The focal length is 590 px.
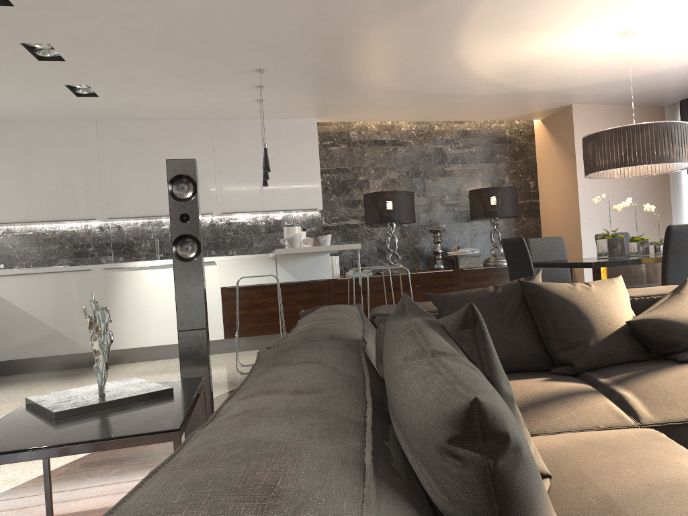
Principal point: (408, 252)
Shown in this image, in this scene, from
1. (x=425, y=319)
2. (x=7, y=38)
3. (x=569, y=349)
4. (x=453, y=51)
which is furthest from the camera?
(x=453, y=51)

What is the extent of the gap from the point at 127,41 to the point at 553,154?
495 cm

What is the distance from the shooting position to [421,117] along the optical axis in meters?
7.02

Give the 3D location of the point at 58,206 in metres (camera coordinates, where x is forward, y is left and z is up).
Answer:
(6.03, 3.58, 0.46)

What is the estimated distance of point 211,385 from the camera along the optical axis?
2.03 m

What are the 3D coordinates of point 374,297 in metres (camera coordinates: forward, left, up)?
(6.47, 0.38, -0.49)

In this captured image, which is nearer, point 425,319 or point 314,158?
point 425,319

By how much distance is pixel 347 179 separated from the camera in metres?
7.14

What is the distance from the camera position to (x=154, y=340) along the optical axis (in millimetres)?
5905

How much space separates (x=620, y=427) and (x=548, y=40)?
3.77 metres

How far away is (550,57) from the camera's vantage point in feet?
16.7

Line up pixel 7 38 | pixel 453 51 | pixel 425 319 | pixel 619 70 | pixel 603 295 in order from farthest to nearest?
pixel 619 70 → pixel 453 51 → pixel 7 38 → pixel 603 295 → pixel 425 319

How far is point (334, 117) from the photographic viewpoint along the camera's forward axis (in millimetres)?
6730

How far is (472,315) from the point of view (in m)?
1.10

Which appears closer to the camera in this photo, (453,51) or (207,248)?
(453,51)

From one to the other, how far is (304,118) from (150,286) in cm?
244

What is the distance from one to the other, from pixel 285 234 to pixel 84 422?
16.8ft

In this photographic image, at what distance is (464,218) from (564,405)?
230 inches

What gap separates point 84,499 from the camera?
2374 millimetres

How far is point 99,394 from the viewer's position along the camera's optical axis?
1.57 metres

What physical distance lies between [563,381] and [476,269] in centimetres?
483

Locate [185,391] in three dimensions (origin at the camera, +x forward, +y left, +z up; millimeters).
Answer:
(1613, 610, -380)

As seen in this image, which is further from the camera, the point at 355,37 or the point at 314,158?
the point at 314,158
